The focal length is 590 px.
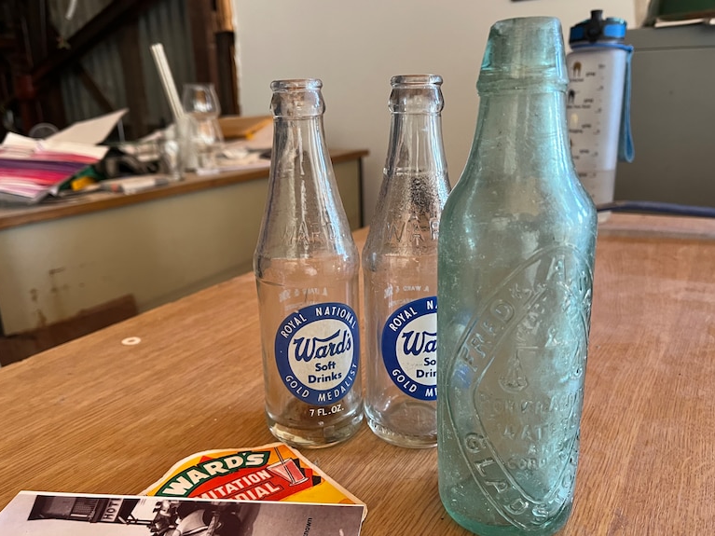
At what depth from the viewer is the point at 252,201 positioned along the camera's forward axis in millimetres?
1615

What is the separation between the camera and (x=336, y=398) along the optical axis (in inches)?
15.5

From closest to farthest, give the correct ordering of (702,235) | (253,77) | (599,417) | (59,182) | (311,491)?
(311,491) → (599,417) → (702,235) → (59,182) → (253,77)

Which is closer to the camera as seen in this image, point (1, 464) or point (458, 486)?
point (458, 486)

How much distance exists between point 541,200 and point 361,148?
5.43 ft

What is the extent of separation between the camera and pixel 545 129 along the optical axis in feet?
0.90

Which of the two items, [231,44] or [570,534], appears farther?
[231,44]

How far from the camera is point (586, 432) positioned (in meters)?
0.43

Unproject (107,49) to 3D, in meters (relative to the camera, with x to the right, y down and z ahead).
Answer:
(-1.14, -1.00, 2.67)

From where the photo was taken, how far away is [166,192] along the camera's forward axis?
135 cm

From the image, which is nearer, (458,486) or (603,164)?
(458,486)

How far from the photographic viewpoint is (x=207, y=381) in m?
0.51

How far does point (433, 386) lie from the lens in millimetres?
381

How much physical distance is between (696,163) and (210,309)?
2.99 feet

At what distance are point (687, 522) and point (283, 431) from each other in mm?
251

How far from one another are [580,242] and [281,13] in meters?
1.86

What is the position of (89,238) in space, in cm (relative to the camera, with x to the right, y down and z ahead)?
(-56, -6, 122)

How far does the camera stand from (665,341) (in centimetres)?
58

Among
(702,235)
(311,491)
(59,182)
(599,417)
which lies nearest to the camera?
(311,491)

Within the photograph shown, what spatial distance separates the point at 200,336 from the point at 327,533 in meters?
0.34

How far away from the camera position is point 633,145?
3.66ft

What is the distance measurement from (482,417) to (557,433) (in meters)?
0.04

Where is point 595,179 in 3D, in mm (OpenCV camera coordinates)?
(407, -152, 1021)
